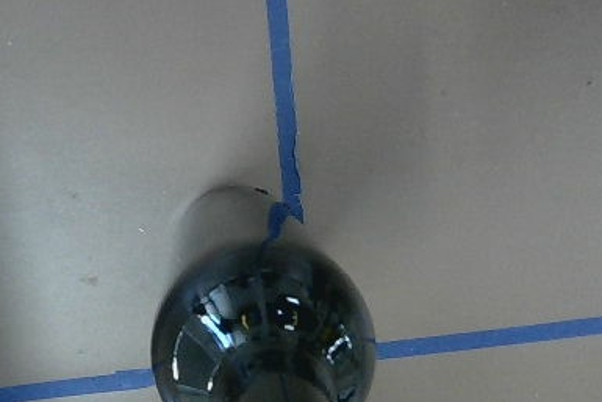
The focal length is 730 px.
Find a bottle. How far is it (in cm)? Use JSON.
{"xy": [263, 351], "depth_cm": 20.2}
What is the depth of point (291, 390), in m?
0.184
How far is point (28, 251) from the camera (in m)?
0.374
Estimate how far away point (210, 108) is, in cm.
35.9
